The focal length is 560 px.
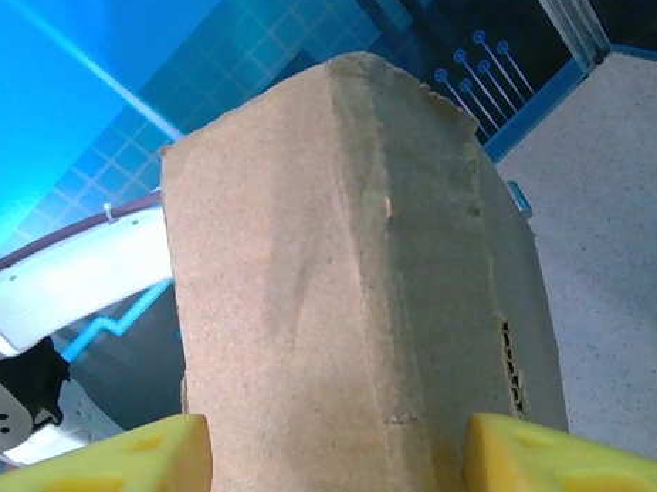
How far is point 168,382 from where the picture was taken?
876 millimetres

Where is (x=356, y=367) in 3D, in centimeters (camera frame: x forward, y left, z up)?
(9.5, -0.5, -2.1)

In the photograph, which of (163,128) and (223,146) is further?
(163,128)

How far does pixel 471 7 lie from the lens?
742 mm

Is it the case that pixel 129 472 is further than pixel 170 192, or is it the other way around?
pixel 170 192

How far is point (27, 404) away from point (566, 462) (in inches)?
16.84

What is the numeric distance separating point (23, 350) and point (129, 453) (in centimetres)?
37.9

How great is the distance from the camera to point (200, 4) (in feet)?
2.134

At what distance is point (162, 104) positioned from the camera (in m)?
0.687

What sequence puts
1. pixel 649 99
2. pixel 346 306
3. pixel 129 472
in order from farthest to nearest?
pixel 649 99 > pixel 346 306 > pixel 129 472

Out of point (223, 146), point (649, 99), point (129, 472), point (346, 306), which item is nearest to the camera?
point (129, 472)

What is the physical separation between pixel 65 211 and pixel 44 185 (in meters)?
0.043

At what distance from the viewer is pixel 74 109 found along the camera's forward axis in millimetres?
662

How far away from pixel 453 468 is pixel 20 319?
1.242 feet

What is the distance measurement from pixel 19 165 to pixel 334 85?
686mm

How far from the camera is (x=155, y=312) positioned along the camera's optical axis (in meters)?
0.813

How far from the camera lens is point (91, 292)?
0.397m

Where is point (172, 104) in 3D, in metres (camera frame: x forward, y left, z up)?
(0.691, 0.195, 0.178)

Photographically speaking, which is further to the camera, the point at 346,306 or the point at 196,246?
the point at 196,246

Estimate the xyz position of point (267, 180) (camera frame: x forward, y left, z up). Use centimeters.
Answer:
(11.2, 1.2, 1.3)

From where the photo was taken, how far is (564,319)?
56.5 centimetres

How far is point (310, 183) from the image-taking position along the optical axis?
0.343 ft

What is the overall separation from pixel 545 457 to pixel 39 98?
710 millimetres
